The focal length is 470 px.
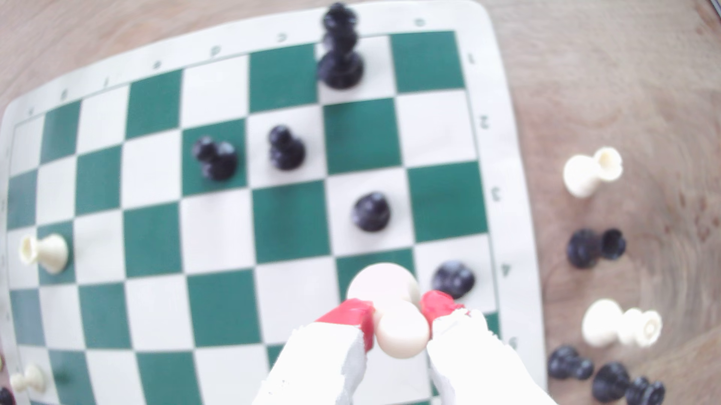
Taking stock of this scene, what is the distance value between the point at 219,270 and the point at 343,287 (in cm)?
6.1

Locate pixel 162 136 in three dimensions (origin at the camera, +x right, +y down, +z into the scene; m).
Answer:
(-0.116, -0.041, 0.221)

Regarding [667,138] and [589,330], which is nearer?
[589,330]

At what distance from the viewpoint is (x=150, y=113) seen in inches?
8.76

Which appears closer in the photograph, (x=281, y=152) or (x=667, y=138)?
(x=281, y=152)

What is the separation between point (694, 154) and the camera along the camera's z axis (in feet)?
0.788

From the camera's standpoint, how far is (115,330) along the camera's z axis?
20.2 centimetres

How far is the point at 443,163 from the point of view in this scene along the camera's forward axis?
0.226 m

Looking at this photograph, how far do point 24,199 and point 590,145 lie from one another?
0.351m

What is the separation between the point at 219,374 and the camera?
0.665ft

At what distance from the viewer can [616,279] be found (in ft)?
0.734

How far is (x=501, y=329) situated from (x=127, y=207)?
203mm

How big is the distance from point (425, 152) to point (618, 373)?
0.515ft

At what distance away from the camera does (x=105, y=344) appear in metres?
0.200

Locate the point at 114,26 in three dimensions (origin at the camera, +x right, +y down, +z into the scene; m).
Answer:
(-0.173, -0.123, 0.231)

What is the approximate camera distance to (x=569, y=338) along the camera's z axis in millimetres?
217

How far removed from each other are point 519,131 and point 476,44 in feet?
0.179

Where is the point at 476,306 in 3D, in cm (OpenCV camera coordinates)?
(4.7, 4.6, 21.6)

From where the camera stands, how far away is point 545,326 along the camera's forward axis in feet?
0.714

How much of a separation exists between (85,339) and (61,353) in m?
0.027
